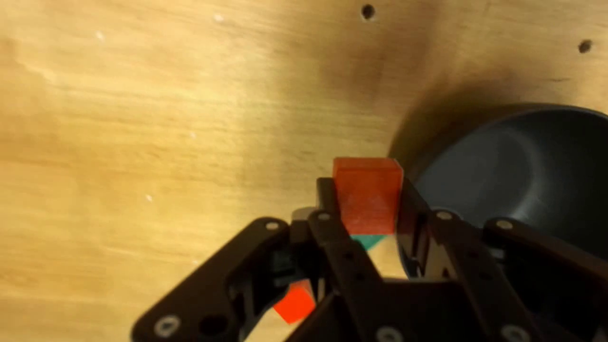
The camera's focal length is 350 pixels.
| point (x=403, y=36) range from camera | 10 inches |
| camera depth of point (x=546, y=145) | 11 inches |
| distance from the red block near (x=368, y=197) to the black bowl near (x=480, y=175) | 7 inches |
| the red block near (x=368, y=197) distance from lens | 6 inches |
| the black bowl near (x=480, y=175) distance from lens | 12 inches |
| farther from camera (point (x=117, y=35) vs point (x=234, y=277)) | point (x=117, y=35) |
| point (x=282, y=66) camera distance | 10 inches |
| true distance point (x=546, y=145) to point (x=234, y=277) | 11 inches |
